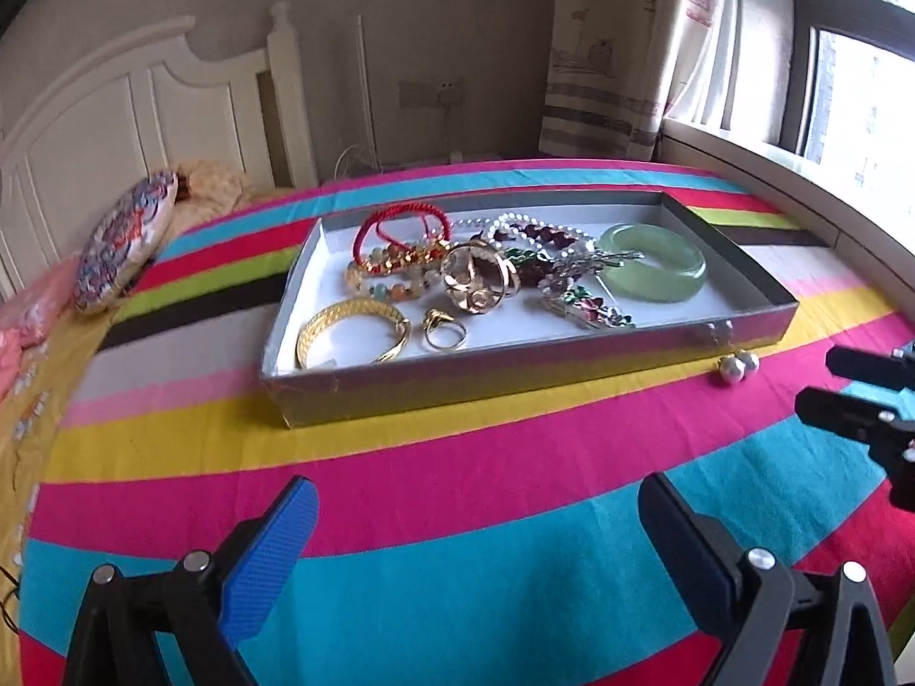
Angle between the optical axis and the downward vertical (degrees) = 49
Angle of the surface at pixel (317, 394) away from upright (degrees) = 1
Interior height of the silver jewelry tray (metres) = 0.029
